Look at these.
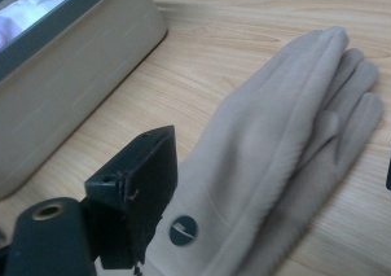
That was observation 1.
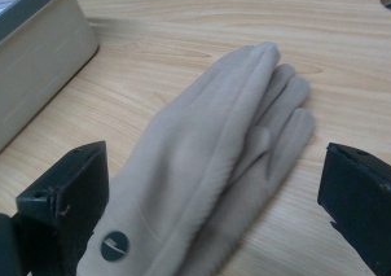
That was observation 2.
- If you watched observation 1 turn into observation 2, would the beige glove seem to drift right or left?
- left
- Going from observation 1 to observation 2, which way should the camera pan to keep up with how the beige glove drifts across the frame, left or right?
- left
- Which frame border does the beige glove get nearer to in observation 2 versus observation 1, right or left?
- left
